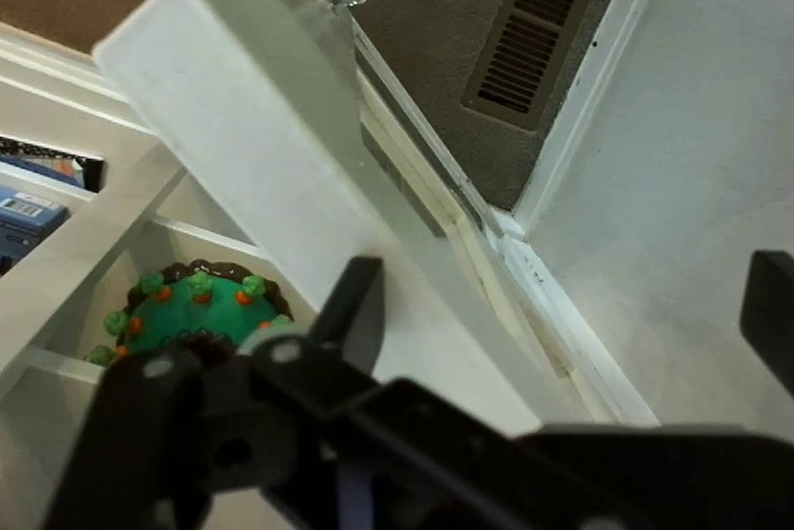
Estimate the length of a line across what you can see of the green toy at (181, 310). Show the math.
Real size ≈ 17.6 cm
Opposite edges: (108, 315), (287, 303)
Size in pixels = sqrt((287 - 108)^2 + (315 - 303)^2) = 179 px
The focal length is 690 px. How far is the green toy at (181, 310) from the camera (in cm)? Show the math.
Distance = focal length * real size / size in pixels = 690 * 17.6 / 179 = 67.8 cm
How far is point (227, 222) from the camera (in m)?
1.028
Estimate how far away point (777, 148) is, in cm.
67.1
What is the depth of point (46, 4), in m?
1.014
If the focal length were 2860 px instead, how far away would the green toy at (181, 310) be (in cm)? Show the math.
Distance = focal length * real size / size in pixels = 2860 * 17.6 / 179 = 281.2 cm
